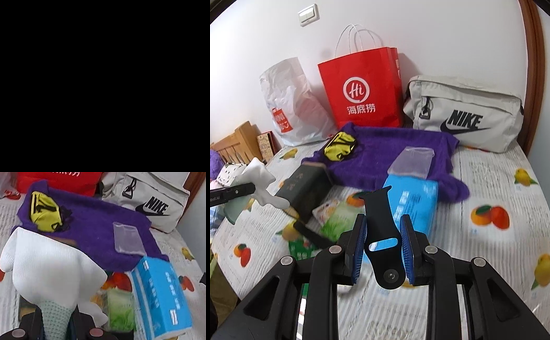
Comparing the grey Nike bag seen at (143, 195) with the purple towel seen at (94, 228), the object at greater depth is the grey Nike bag.
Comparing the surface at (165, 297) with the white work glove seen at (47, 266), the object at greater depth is the surface at (165, 297).
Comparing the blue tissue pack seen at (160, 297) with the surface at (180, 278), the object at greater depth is the surface at (180, 278).
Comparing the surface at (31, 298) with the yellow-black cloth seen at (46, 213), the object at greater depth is the yellow-black cloth seen at (46, 213).
